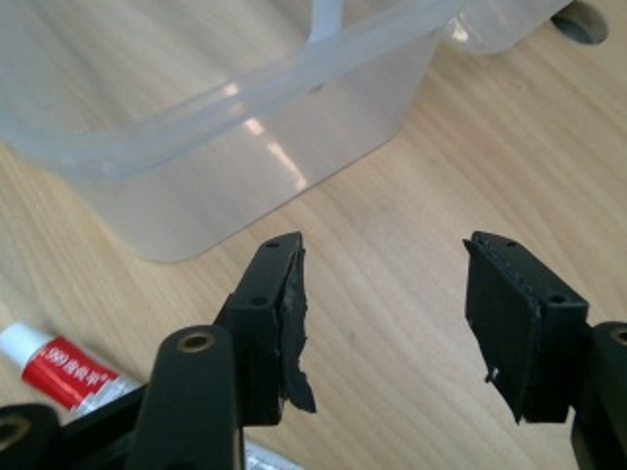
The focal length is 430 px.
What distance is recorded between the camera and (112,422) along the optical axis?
0.209ft

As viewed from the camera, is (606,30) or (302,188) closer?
(302,188)

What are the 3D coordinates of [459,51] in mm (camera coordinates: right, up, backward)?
(100, 125, -282)

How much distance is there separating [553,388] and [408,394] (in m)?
0.133

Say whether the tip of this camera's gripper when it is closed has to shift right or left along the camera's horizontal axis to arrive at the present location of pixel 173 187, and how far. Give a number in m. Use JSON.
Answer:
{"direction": "left", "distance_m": 0.068}

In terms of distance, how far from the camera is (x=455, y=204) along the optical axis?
0.235 meters

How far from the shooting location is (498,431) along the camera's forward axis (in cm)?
19.1

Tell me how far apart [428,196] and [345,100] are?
0.277ft

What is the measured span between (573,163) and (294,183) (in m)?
0.178

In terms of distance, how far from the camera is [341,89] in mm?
168

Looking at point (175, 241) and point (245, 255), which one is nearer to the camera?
point (175, 241)

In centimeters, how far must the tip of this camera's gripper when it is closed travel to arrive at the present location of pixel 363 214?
11.9

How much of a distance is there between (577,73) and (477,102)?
0.088m

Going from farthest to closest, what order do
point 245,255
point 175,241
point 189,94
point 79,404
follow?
point 189,94
point 245,255
point 175,241
point 79,404

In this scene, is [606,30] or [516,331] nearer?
[516,331]

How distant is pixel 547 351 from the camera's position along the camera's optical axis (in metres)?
0.069

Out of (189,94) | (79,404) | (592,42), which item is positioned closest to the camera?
(79,404)

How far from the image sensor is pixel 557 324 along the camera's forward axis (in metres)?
0.067

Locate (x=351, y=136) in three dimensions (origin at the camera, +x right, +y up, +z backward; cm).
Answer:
(1.9, 4.9, -20.9)

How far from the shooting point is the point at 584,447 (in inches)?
2.53

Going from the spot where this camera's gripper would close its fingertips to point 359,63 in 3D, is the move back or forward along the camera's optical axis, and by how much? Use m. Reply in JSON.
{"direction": "forward", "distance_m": 0.034}

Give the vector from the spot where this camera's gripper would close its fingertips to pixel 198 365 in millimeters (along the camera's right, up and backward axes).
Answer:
(-36, -13, 47)

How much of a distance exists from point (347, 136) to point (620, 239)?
174 millimetres

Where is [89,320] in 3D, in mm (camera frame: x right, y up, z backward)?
(-99, -38, -198)

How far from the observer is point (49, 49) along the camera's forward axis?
9.97 inches

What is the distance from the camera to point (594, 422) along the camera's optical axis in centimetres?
6.3

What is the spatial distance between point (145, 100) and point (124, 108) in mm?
12
